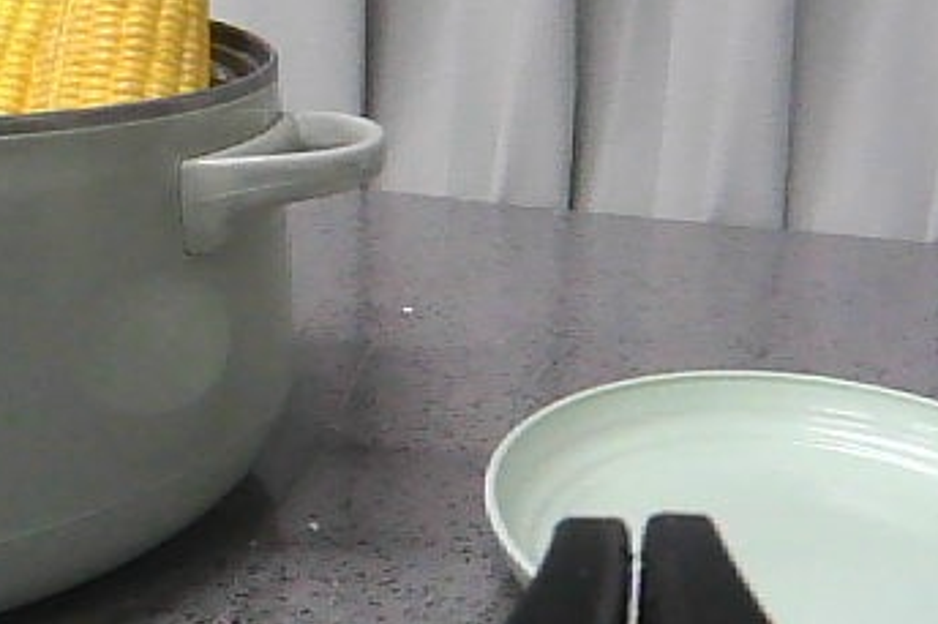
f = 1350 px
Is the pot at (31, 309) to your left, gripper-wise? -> Yes.
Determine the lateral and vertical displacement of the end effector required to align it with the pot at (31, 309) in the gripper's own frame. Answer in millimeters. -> Left 136 mm and down 46 mm.
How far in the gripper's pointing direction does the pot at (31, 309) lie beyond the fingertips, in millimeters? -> 186 mm.
